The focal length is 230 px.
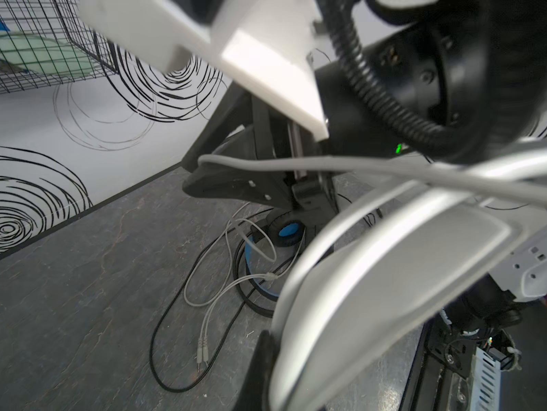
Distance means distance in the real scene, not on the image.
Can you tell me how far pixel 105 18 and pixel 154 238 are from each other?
518 millimetres

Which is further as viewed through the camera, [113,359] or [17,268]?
[17,268]

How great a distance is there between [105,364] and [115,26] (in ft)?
1.509

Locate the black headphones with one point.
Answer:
(285, 229)

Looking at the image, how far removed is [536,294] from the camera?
300 millimetres

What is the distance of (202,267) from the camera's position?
48.0 cm

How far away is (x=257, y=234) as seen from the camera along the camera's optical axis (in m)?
0.531

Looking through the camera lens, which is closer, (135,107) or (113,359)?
(113,359)

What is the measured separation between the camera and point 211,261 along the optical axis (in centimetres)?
48.9

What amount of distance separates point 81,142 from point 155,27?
608 mm

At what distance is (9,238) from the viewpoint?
0.493 meters

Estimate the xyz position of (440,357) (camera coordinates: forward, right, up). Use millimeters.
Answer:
(387, 292, -248)

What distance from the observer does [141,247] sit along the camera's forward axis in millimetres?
500

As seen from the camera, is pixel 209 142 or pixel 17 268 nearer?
pixel 209 142

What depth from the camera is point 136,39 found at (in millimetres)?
66

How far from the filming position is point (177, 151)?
27.97 inches

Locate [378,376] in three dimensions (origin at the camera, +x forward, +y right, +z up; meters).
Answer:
(0.374, 0.177, -0.267)

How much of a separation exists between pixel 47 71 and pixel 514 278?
2.196 ft
